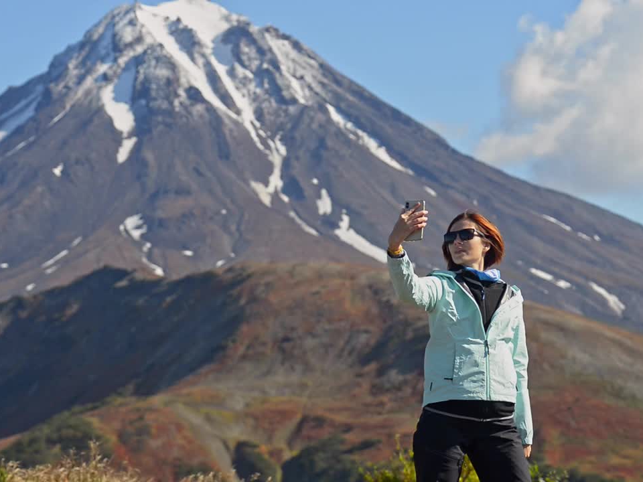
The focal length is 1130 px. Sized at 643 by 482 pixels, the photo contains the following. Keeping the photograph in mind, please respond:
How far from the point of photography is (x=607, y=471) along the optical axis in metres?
67.9

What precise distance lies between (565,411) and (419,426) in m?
72.6

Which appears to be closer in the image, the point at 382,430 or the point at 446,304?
the point at 446,304

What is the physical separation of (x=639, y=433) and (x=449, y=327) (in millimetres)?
71835

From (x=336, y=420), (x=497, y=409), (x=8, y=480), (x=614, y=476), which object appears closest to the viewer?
(x=497, y=409)

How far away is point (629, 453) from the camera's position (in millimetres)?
71767

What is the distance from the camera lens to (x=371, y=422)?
260ft

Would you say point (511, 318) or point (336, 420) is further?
point (336, 420)

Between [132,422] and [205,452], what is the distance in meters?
6.22

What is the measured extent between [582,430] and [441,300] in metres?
70.5

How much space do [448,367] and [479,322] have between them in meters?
0.37

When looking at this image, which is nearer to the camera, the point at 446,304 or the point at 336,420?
the point at 446,304

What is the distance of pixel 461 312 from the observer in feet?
24.1

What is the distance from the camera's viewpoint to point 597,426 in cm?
7555

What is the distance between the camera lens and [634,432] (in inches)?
2960

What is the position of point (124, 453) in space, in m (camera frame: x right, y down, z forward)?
(-12.28, 13.30, 70.40)

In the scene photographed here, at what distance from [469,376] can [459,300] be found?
0.52 m

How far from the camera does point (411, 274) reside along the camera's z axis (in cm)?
699

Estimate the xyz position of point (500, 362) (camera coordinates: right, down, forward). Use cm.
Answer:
(115, 78, 728)

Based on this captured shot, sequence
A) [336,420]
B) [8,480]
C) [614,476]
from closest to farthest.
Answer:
[8,480], [614,476], [336,420]

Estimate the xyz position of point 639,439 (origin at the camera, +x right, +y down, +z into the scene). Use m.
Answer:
(20.65, 12.91, 74.25)

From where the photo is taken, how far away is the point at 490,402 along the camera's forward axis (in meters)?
7.14

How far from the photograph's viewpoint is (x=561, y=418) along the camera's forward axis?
76.4m
